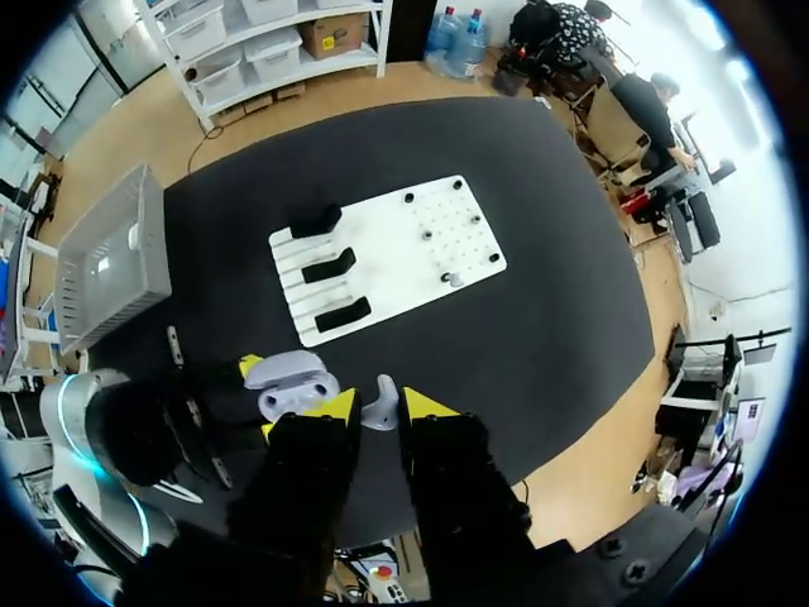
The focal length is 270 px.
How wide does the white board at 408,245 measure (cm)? 15.6 centimetres
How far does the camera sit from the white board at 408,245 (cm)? 34.5 centimetres
